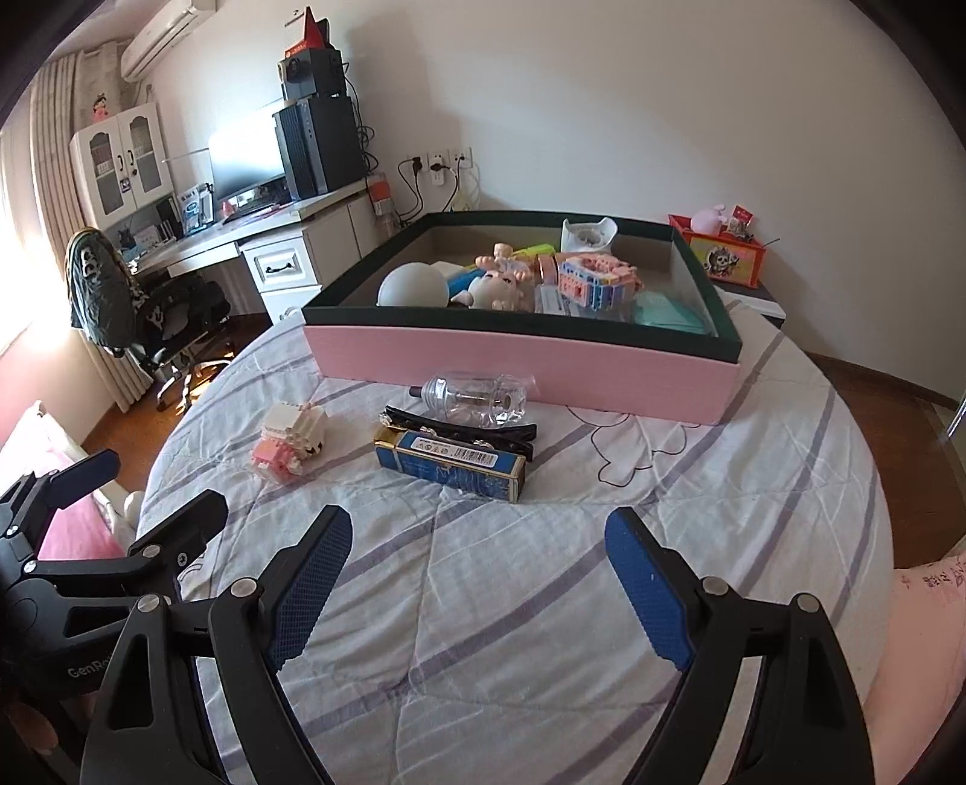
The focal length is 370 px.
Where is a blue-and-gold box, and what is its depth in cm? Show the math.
Pixel: (491, 473)
Edge pixels: (443, 484), (453, 441)
Span in the image = sqrt((453 - 443)^2 + (484 - 441)^2) = 44 px
Actual span ≈ 2.2 cm
Depth = focal length * actual span / span in the image = 370 * 2.2 / 44 = 18.5 cm
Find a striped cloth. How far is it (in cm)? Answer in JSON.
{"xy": [477, 644], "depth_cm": 12.6}
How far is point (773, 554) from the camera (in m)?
0.127
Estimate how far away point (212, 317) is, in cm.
138.5
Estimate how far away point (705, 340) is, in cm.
16.5
